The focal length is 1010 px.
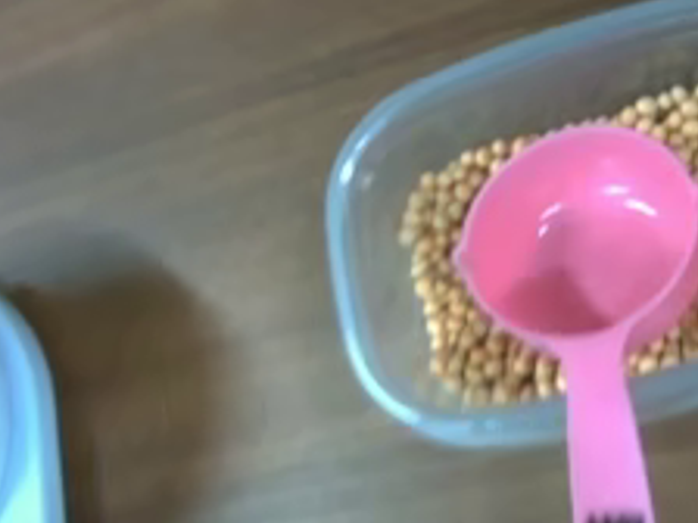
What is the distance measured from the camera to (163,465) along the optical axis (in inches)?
16.58

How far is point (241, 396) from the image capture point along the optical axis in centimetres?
41.2

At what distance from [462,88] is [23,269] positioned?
24.5 cm

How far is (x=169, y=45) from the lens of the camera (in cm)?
47.1

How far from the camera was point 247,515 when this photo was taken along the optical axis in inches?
15.68

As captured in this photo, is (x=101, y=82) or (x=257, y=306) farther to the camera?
(x=101, y=82)

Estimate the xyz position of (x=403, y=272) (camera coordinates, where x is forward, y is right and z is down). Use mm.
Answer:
(340, 20, 4)

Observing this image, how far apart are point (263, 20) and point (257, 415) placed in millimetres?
169

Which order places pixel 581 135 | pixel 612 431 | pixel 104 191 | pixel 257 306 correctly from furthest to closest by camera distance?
1. pixel 104 191
2. pixel 257 306
3. pixel 581 135
4. pixel 612 431

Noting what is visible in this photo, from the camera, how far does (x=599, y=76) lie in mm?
313

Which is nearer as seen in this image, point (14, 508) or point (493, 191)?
point (493, 191)

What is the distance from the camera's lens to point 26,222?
1.585 ft

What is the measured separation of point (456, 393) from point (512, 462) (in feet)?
0.154

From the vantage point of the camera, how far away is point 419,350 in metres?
0.329

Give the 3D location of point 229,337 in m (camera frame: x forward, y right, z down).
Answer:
(0.421, -0.045, 0.031)

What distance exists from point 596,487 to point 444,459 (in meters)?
0.114

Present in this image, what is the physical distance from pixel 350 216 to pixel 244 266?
0.111 meters

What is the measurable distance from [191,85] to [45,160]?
0.257 ft

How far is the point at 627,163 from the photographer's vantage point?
0.304 metres

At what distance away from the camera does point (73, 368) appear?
452mm

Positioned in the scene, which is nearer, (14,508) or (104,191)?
(14,508)

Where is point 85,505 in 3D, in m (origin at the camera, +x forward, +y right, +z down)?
(0.434, -0.103, 0.099)

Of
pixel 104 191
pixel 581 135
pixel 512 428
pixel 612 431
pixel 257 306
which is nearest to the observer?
pixel 612 431
